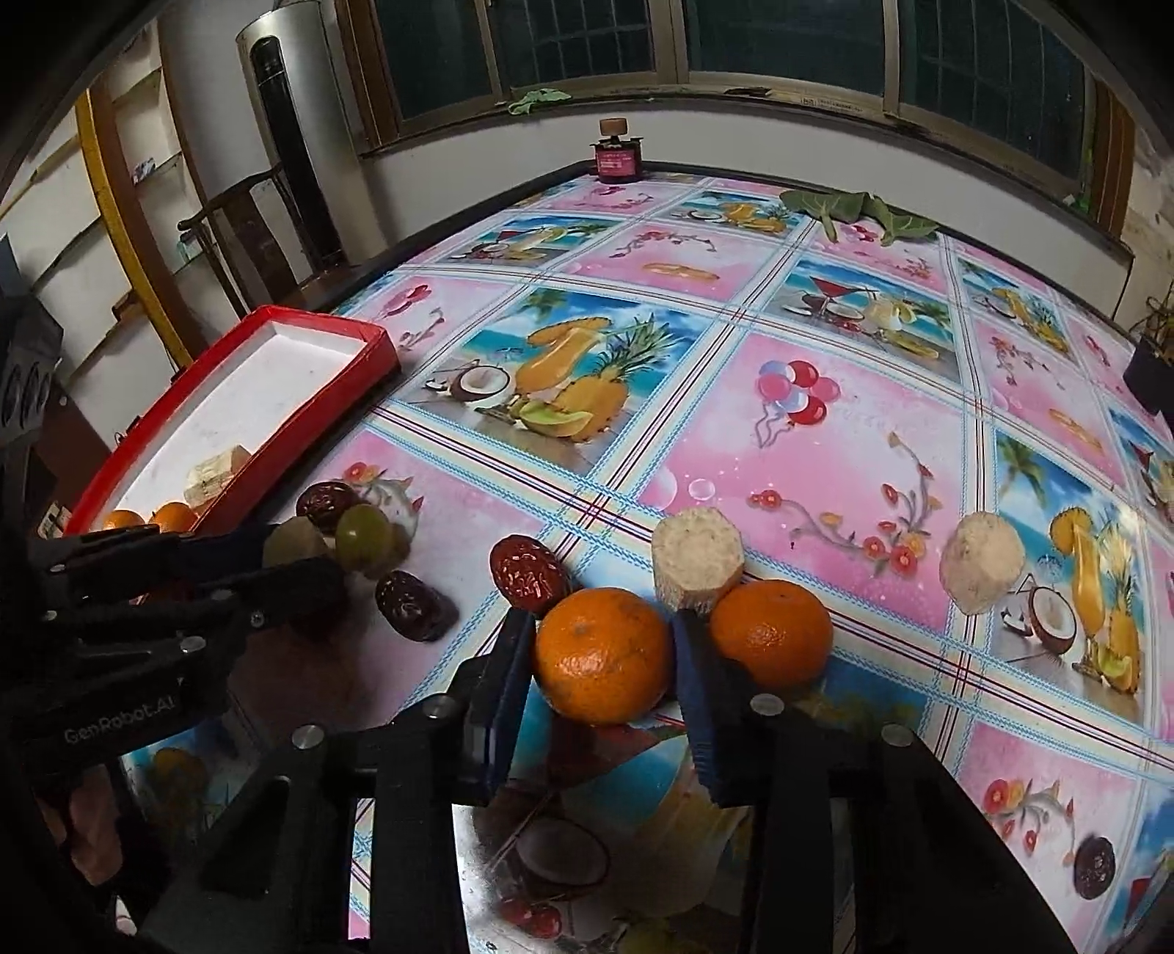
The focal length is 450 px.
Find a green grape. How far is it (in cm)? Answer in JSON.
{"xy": [368, 544], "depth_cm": 14.7}
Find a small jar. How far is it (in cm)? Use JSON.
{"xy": [617, 157], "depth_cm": 43.5}
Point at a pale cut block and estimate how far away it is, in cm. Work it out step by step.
Pixel: (698, 558)
Edges: (652, 560), (743, 560)
Apparent span = 743 - 652 = 91 px
Real span: about 2.5 cm
Depth = focal length * real span / apparent span = 450 * 2.5 / 91 = 12.4 cm
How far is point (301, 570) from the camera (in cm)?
12.3
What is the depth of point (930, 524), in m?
0.142
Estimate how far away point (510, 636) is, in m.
0.101
